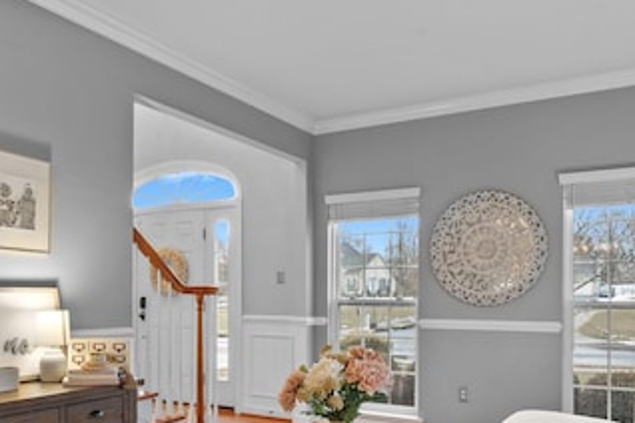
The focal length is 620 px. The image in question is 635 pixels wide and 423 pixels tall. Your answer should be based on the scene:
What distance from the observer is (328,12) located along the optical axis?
3630 mm

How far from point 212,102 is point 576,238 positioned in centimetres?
284

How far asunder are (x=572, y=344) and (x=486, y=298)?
0.70 m

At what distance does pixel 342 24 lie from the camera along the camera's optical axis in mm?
3786

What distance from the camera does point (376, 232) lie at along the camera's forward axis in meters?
5.52

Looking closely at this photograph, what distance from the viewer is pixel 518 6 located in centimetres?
360

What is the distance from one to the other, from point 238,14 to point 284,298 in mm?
2856

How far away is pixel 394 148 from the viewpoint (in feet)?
17.8

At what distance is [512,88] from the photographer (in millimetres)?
4934

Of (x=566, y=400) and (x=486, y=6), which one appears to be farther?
(x=566, y=400)

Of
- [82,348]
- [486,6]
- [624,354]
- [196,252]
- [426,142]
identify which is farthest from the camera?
[196,252]

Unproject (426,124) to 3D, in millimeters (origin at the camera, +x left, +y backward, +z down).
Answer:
(-887, -5330, -690)

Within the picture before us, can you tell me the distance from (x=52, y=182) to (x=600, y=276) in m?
3.78

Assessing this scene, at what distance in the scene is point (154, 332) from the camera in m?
5.06

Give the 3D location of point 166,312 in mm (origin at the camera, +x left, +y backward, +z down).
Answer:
(1189, -4759, 799)

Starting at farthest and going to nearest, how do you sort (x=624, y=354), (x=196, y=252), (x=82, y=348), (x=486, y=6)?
(x=196, y=252)
(x=624, y=354)
(x=486, y=6)
(x=82, y=348)

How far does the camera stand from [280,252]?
587 centimetres

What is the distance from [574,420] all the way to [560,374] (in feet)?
4.77

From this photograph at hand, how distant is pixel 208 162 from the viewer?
6295 mm

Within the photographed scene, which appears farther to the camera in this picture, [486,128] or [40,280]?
[486,128]

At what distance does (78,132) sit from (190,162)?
117 inches

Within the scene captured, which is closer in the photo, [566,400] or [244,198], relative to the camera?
[566,400]

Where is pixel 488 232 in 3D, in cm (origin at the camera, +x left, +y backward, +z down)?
(-133, -496, 19)
